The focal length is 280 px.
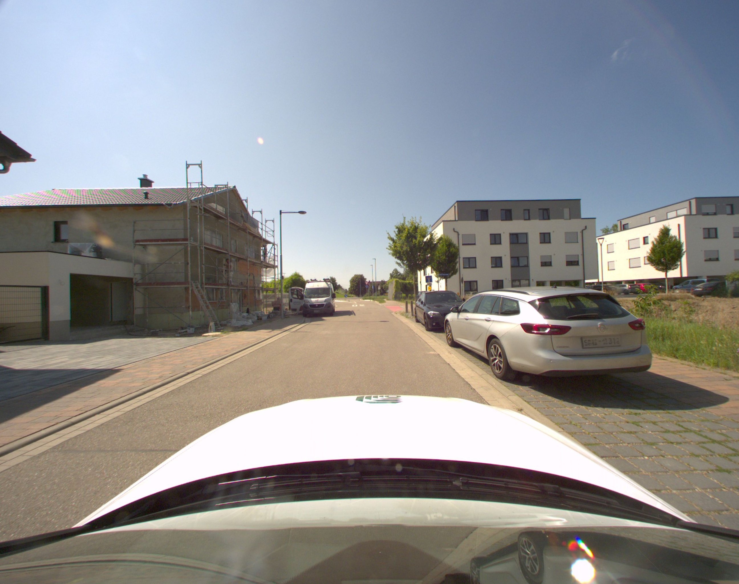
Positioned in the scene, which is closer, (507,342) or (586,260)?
(507,342)

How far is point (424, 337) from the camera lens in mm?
9012

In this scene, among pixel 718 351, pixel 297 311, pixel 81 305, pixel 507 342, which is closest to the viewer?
pixel 507 342

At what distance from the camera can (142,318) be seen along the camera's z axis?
44.8ft

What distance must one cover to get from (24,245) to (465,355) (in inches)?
827

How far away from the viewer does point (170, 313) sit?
45.3 feet

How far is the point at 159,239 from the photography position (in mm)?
13792

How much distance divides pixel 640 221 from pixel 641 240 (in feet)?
12.2

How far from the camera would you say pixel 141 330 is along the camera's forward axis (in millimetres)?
13363

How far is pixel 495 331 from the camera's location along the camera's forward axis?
4.46 meters

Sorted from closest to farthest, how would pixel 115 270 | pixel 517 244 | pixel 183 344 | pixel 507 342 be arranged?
pixel 507 342, pixel 183 344, pixel 115 270, pixel 517 244

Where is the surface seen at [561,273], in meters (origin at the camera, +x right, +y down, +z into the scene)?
(23.14, -2.13, 34.23)

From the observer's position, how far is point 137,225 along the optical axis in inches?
542

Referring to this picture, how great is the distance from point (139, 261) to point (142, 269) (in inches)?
14.9

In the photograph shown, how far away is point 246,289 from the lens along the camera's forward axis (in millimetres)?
18731

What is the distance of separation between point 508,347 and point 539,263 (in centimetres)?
3535

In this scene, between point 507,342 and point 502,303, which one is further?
point 502,303

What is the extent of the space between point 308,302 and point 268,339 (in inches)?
372

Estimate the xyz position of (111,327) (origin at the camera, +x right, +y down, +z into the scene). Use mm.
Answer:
(-11670, 1636, 12267)

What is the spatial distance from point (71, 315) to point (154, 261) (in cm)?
417

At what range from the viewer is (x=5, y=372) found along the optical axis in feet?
17.8

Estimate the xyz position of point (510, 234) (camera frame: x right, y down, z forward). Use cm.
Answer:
(1671, -675, 3410)
